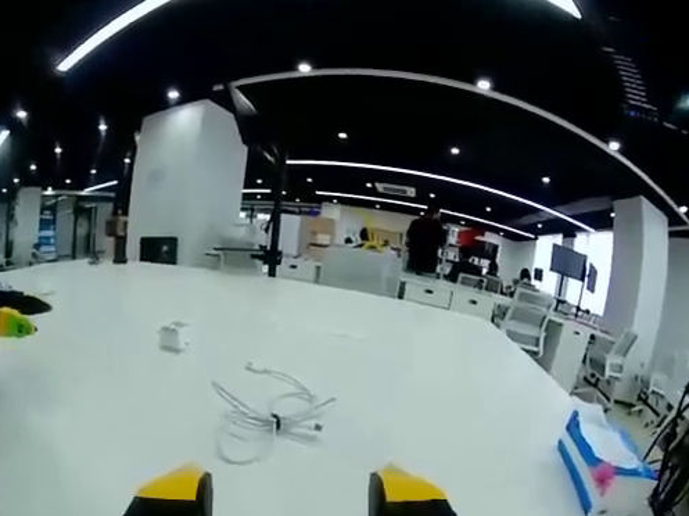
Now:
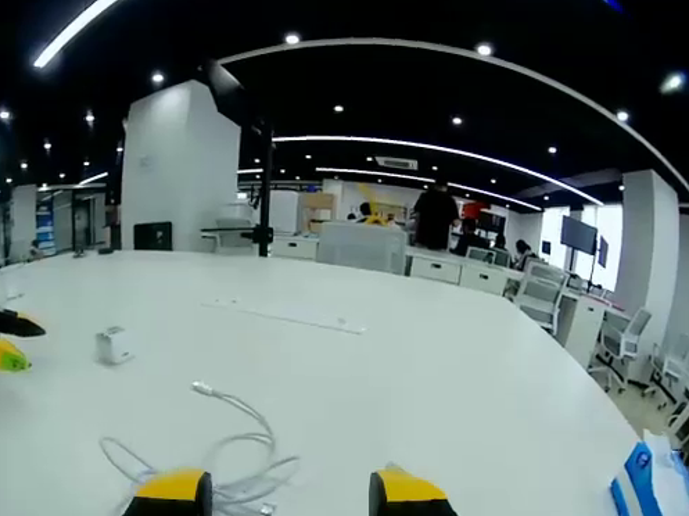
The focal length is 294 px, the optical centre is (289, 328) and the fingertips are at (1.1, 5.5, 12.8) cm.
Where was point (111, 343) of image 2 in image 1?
[174, 334]
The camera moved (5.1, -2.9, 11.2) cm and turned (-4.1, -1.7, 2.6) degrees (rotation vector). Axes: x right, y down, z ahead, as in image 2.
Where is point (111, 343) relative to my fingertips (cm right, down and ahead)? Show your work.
Match in image 1: (174, 334)
Lens distortion: too large to triangulate
Depth: about 28.0 cm
Right of the camera: about -19.5 cm
Down from the camera: about 1.6 cm
From the fingertips = (right, down, depth) - fingertips = (-19.5, 1.6, 28.0) - (1.1, 5.5, 12.8) = (-20.6, -3.9, 15.2) cm
Between the fingers? no
